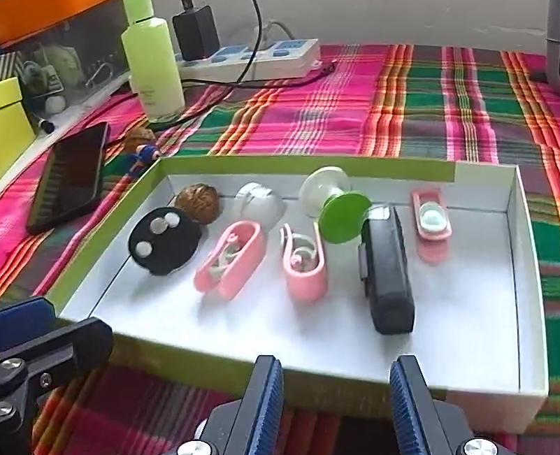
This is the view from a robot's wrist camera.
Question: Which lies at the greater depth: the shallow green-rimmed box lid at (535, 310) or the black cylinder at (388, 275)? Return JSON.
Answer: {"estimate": "black cylinder"}

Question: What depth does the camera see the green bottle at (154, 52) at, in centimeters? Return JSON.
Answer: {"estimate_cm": 40.6}

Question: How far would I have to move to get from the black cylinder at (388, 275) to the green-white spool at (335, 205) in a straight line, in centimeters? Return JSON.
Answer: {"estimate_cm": 5.7}

